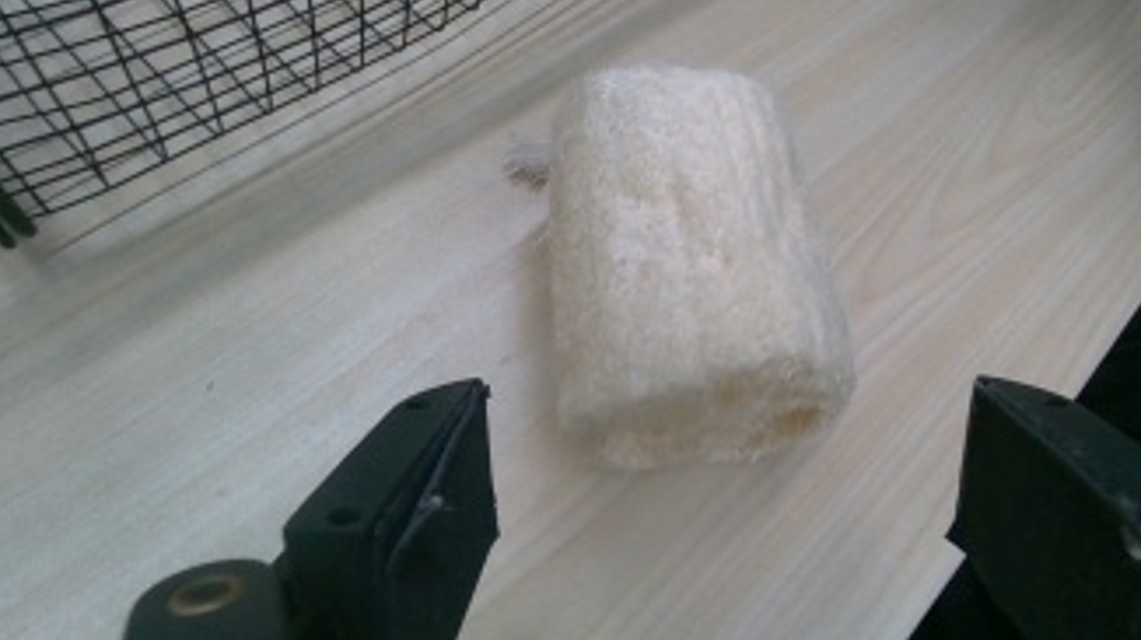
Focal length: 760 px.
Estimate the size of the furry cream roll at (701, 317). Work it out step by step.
Real size ≈ 8.6 cm
Edge pixels: (690, 72), (708, 460)
Apparent size = sqrt((708 - 690)^2 + (460 - 72)^2) = 388 px
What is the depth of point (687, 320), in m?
0.14
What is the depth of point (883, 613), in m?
0.20
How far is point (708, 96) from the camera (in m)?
0.16
